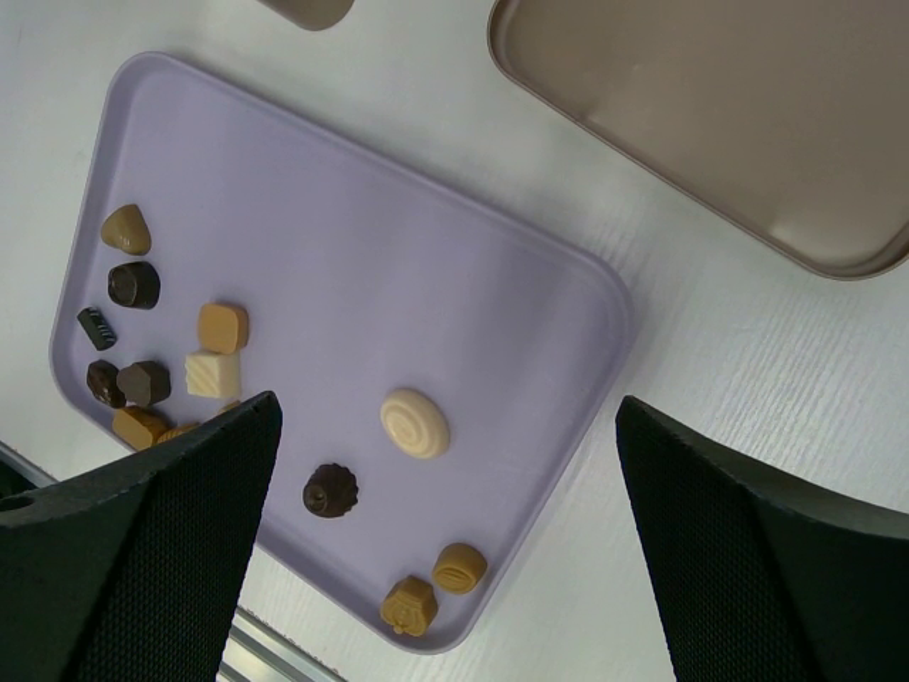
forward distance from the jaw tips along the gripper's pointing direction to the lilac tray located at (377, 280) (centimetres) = 11.7
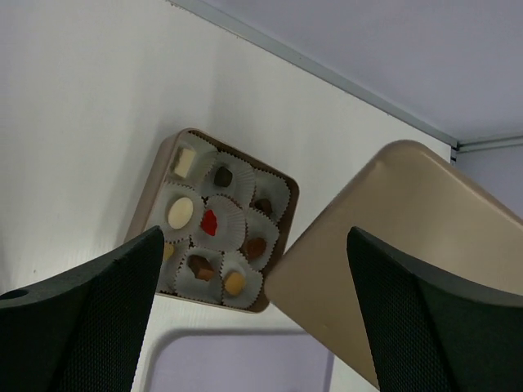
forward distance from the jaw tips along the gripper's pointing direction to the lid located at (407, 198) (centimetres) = 6.2
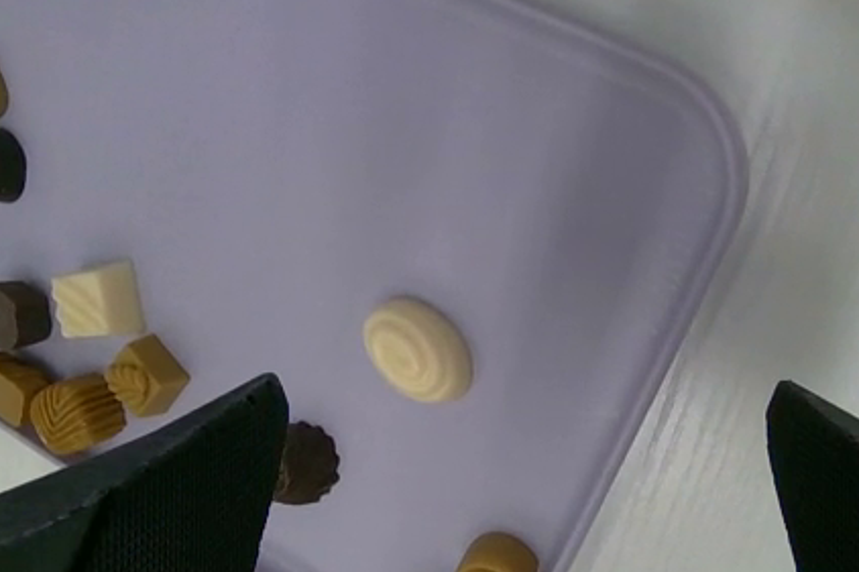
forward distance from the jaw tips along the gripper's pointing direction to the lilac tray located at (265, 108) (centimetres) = 13.5
